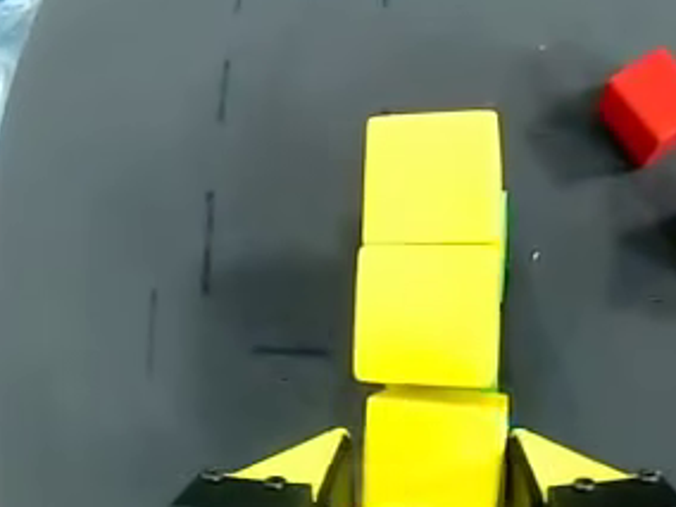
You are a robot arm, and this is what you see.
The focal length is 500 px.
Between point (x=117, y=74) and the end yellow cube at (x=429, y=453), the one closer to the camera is the end yellow cube at (x=429, y=453).
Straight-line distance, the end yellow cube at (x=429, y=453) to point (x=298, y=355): 118 millimeters.
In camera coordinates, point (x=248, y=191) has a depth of 228 millimeters.
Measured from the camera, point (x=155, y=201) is 246 millimeters away.
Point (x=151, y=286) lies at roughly 239 millimeters from the camera.
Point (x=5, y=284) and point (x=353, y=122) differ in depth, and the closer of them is point (x=353, y=122).
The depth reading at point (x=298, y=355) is 208 millimeters.
